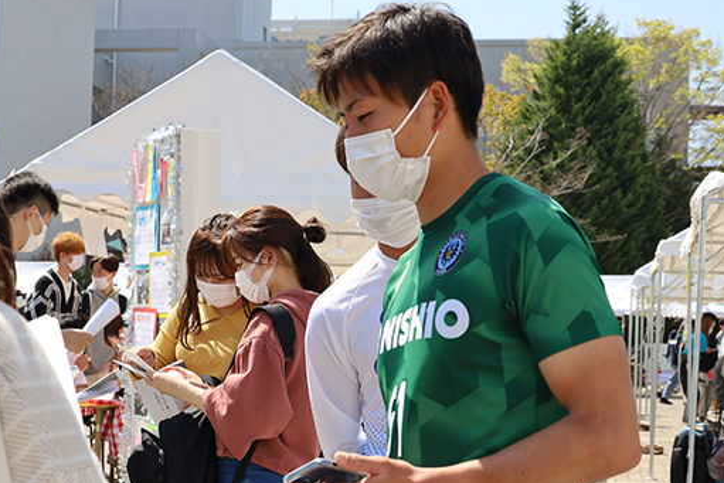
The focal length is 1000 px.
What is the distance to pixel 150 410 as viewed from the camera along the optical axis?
3916 millimetres

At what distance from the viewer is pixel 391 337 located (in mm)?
1959

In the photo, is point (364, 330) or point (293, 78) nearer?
point (364, 330)

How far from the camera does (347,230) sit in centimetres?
1113

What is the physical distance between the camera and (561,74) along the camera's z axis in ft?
129

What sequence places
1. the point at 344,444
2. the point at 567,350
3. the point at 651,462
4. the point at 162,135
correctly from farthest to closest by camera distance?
the point at 651,462
the point at 162,135
the point at 344,444
the point at 567,350

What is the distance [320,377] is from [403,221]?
24.1 inches

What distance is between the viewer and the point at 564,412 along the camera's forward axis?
5.71 feet

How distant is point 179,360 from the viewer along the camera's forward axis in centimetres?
390

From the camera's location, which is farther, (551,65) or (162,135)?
(551,65)

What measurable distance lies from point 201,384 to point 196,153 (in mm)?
1672

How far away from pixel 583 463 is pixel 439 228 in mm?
550

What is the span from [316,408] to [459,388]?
1049mm

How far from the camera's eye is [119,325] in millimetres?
7493

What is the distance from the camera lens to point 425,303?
6.06 ft

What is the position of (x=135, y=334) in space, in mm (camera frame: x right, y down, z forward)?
(-1206, 497, 5242)

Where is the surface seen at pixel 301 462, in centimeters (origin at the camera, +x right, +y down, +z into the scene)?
(-21, 76, 342)

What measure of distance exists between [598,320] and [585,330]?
3 cm

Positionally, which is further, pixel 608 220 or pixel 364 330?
pixel 608 220

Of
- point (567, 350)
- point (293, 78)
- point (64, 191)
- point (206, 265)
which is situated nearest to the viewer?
point (567, 350)

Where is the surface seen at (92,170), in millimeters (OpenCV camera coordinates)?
(-2135, -562, 7835)

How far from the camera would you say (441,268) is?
6.09 ft

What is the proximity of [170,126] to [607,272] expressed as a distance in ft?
116
